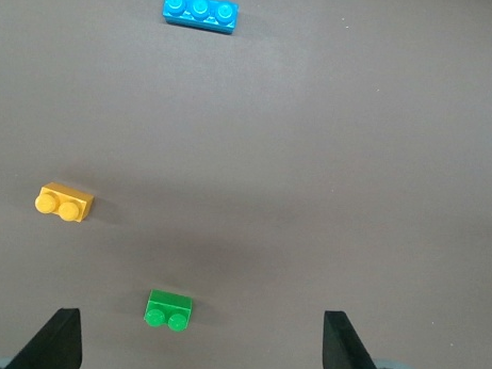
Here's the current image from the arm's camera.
If the image were rotated 180 degrees in its own plane, which side of the yellow block @ x=60, y=199 would the blue three-stud brick @ x=185, y=10 be on, right or left?
a: left b: right
Answer: a
If a cursor that belongs on the yellow block @ x=60, y=199 sat on the blue three-stud brick @ x=185, y=10 instead, which way would it be off, right or left?
a: left b: right
Answer: b
